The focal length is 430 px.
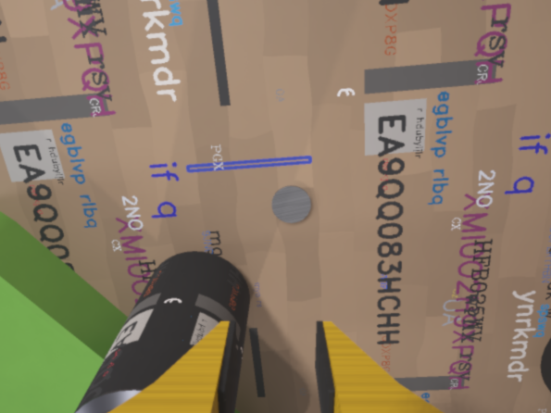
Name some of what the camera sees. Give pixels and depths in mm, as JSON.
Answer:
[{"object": "coin", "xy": [291, 204], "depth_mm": 257}, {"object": "can", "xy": [168, 330], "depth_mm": 195}]

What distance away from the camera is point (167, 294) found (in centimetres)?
22.4

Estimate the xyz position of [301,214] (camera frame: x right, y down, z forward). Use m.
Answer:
(0.015, 0.005, 0.259)

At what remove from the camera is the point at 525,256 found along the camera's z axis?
0.878 ft

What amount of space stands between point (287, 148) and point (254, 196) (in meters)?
0.035

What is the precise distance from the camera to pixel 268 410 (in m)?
0.319

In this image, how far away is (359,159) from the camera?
0.814 ft

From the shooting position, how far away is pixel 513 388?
30.6cm

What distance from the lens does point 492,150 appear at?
244 mm

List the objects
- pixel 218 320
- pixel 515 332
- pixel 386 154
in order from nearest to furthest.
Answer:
pixel 218 320
pixel 386 154
pixel 515 332

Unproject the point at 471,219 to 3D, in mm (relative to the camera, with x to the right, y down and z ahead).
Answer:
(117, 8, 260)

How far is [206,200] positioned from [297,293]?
0.085 metres

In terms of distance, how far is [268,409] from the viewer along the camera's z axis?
319mm

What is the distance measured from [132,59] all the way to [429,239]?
0.653 feet

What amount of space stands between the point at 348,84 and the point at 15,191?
206 mm

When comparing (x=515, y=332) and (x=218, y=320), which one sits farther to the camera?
(x=515, y=332)

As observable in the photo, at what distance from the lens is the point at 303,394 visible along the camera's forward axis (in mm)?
313

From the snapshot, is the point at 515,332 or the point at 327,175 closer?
the point at 327,175
